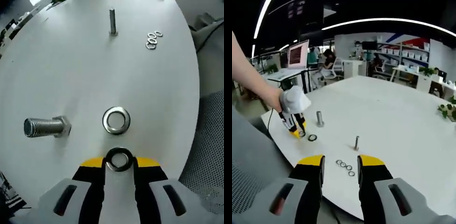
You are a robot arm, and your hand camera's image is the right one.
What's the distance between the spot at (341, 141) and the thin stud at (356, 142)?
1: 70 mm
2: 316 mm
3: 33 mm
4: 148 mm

1

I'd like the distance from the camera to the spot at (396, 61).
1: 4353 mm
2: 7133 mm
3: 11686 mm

1

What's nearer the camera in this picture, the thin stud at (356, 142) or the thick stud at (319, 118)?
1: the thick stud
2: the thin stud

2

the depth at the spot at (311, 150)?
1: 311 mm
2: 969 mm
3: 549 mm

1

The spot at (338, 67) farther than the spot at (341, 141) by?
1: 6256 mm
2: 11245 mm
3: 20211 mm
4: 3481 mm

4

